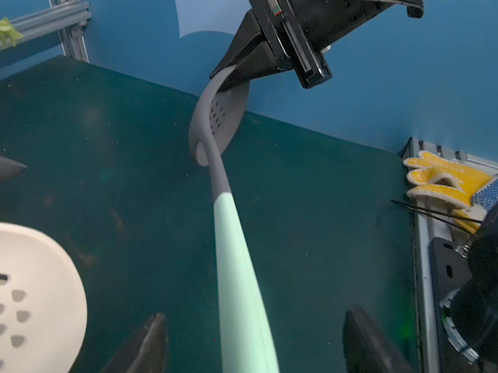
left or right to line up w/ the skimmer near (221,117)?
left
How far is it, along the gripper's heading, from the fingertips to the skimmer near (221,117) (cm)?
20.4
